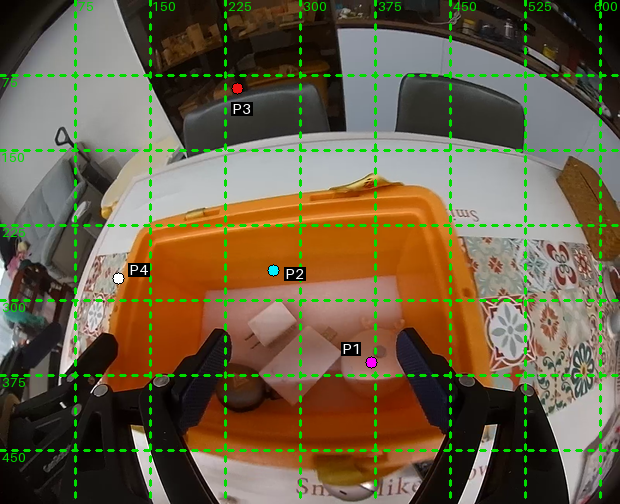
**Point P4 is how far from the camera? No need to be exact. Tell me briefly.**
The scene depth at point P4 is 0.37 meters.

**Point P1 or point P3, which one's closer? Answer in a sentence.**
For point P3 versus point P1, closer to the camera is point P1.

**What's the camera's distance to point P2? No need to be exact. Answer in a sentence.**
From where the picture was taken, point P2 is about 0.26 meters away.

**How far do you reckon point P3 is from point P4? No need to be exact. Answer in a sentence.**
The estimated distance from point P4 to point P3 is 1.00 meters.

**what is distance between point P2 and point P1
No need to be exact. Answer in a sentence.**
The vector from point P2 to point P1 has a length of 0.14 meters.

